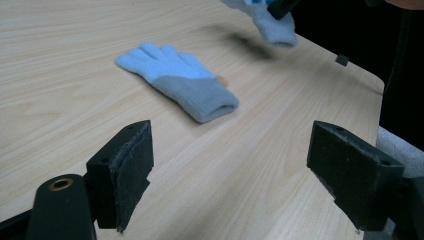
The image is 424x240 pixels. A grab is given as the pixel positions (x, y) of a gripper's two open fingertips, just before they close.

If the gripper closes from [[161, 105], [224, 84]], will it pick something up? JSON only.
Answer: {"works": true}

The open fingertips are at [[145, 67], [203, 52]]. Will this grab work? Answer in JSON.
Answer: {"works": false, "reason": "finger_hits_object"}

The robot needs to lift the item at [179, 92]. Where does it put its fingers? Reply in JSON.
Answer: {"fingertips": [[148, 92], [207, 66]]}

